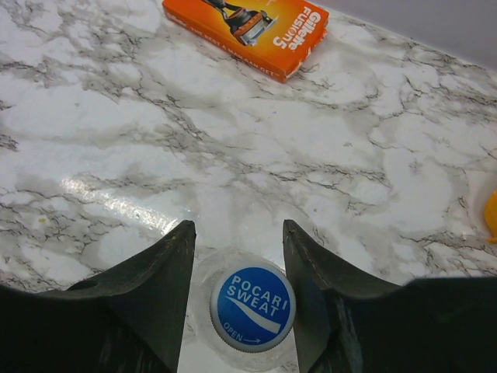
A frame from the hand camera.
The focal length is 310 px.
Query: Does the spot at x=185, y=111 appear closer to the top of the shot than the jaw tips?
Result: Yes.
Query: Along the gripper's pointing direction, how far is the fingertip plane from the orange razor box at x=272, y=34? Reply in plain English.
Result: Ignoring sideways offset, the orange razor box at x=272, y=34 is ahead of the fingertips along the tool axis by 11.2 in.
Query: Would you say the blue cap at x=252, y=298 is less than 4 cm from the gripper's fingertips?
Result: No
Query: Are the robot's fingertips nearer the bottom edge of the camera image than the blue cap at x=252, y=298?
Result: No.
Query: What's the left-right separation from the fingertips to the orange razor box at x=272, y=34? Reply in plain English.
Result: The lateral shift required before the jaws line up with the orange razor box at x=272, y=34 is 1.3 in right.
